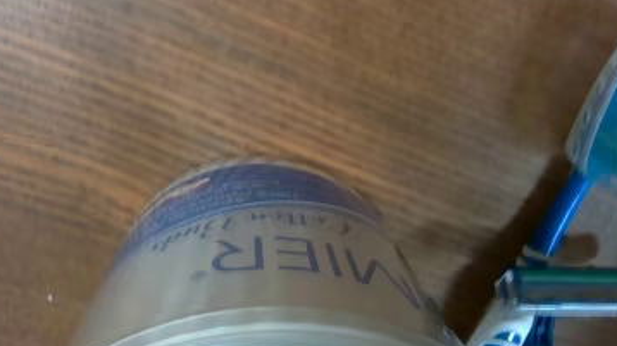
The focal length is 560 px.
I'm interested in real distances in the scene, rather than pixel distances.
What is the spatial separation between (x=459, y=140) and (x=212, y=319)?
97mm

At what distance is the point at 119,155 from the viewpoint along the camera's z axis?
137 mm

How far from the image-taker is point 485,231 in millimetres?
152

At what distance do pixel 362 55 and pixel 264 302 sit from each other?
8.3cm

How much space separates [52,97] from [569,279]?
0.133m

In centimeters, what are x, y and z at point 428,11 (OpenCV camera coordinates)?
(2.7, -3.7, 13.4)

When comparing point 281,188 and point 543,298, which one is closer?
point 281,188

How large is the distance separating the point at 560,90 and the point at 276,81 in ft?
0.229

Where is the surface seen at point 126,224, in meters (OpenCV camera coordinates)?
(-0.047, 0.013, 0.142)

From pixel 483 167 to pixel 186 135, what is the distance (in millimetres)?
76

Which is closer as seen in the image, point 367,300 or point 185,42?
point 367,300

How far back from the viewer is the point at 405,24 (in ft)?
0.442

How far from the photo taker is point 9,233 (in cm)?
14.0

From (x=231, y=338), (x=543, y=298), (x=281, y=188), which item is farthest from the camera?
(x=543, y=298)

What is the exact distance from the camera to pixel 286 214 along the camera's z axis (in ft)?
0.323

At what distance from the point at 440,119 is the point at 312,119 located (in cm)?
3.2

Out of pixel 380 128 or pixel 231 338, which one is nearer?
pixel 231 338

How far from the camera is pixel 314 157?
0.465 ft

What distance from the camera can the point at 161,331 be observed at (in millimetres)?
64

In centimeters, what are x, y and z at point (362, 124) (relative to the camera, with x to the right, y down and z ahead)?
(1.3, -1.2, 14.0)

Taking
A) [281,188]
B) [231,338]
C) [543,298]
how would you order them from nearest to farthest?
1. [231,338]
2. [281,188]
3. [543,298]

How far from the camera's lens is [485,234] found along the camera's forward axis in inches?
5.98

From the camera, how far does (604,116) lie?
5.09 inches
